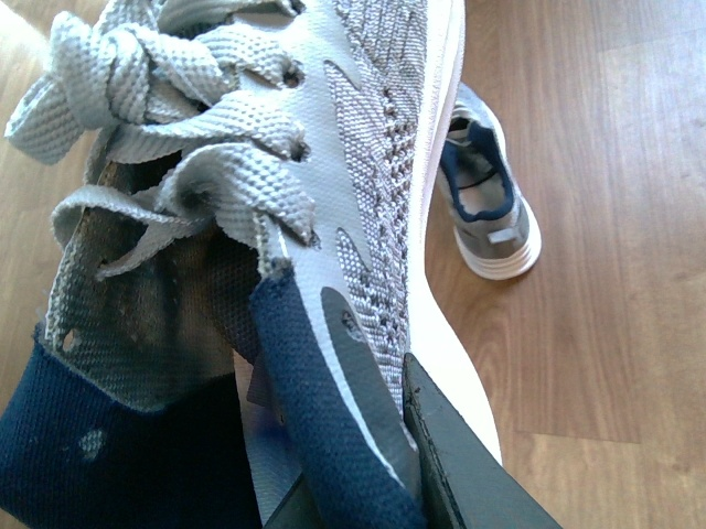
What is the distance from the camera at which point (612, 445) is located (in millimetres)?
410

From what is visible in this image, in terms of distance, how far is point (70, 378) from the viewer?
0.290 feet

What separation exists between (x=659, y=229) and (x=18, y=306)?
1042 millimetres

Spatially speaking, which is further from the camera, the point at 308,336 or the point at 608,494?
the point at 608,494

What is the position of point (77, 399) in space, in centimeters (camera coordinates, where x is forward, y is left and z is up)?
(8.9, 5.6, -2.7)

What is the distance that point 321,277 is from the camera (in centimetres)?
7.0

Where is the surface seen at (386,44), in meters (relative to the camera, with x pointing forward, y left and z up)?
(0.108, -0.008, 0.056)

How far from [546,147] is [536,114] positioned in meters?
0.05

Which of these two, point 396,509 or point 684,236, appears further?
point 684,236

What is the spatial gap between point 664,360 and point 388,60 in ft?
1.43

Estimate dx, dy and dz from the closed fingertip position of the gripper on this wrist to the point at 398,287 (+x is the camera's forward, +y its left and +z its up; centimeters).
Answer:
(-0.8, -0.2, 1.9)

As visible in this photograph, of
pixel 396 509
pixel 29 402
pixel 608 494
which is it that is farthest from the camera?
pixel 608 494

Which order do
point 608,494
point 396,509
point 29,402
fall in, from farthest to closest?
point 608,494 > point 29,402 > point 396,509

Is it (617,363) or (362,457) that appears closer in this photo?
(362,457)

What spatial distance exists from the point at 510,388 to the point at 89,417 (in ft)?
1.44

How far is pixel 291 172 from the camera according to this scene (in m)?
0.07

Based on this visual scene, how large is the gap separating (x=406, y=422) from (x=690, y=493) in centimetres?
44.5

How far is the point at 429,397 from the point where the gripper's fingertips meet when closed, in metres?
0.02

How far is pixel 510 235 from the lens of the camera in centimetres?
43.9

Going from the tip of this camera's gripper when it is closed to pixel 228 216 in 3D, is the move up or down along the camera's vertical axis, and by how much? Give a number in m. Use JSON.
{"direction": "up", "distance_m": 0.031}

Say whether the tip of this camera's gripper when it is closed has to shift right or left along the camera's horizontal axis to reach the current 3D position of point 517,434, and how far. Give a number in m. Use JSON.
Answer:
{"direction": "right", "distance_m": 0.160}

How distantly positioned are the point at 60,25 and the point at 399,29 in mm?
77

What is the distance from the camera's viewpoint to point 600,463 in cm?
41.1

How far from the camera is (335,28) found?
0.10m

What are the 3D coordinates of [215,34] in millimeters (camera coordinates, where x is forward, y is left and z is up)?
(81, 25, 43)

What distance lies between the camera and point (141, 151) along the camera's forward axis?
0.08m

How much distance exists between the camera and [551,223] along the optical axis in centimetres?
48.3
